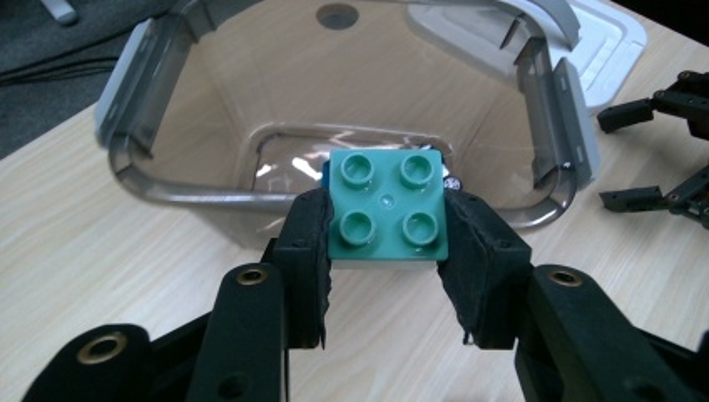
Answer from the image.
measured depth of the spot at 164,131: 21.9 centimetres
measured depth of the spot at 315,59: 28.6 centimetres
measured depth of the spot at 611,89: 36.4 centimetres
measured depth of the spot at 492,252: 7.4 centimetres
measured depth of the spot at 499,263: 7.4 centimetres
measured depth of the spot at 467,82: 28.6 centimetres
